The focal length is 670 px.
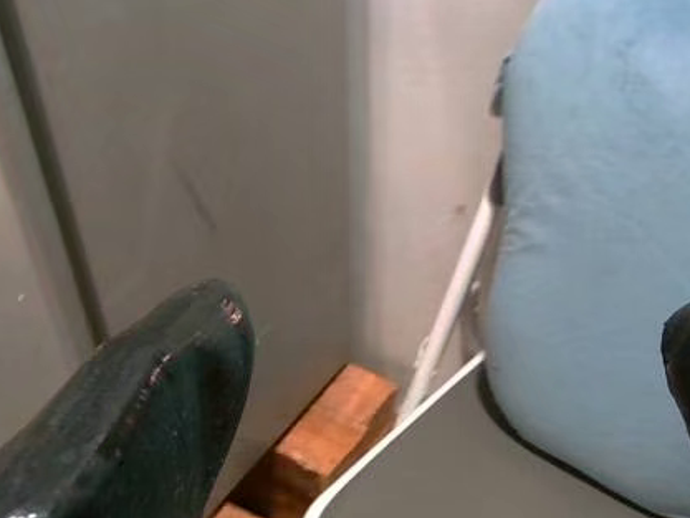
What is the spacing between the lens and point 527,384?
568 millimetres

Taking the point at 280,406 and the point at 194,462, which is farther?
the point at 280,406

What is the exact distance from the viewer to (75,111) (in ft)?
1.65

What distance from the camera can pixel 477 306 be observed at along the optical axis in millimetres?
695

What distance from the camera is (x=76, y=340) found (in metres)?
0.57

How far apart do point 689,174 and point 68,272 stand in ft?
1.57

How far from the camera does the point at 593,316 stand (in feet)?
1.70

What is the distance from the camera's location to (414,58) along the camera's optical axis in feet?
2.63

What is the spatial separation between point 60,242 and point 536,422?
41.7 cm

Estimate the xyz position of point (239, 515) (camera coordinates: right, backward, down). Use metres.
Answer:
(-0.128, -0.814, 0.313)

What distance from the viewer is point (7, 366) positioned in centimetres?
53.6

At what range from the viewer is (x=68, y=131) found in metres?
0.50

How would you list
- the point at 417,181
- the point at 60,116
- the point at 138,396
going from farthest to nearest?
the point at 417,181 > the point at 60,116 > the point at 138,396

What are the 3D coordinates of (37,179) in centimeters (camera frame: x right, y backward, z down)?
(-21.9, -49.7, -5.6)

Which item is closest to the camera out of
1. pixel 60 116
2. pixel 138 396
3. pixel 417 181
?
pixel 138 396

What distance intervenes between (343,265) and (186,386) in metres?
0.85

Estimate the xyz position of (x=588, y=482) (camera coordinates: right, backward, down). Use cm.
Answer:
(21.4, -56.4, 19.7)

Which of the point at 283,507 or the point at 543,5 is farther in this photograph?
the point at 283,507

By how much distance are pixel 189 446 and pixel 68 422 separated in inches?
0.65

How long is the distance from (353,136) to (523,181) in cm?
35.6

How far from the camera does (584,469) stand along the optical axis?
21.62 inches
